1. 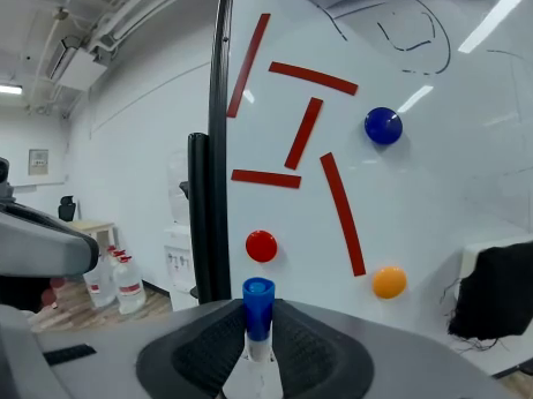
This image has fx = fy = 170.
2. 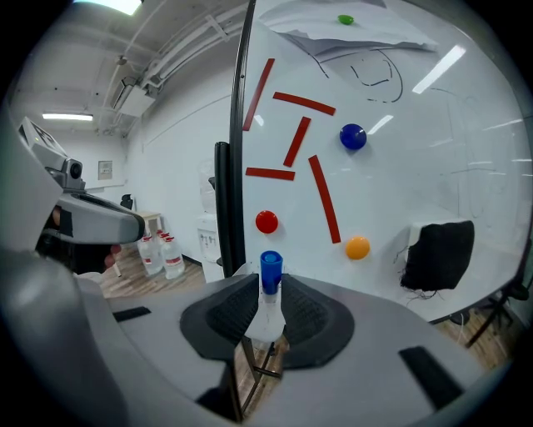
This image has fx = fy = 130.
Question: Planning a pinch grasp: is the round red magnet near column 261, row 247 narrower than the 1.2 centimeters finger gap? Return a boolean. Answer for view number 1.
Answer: False

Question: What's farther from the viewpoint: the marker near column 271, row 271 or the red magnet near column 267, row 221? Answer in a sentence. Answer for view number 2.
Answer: I'd go with the red magnet.

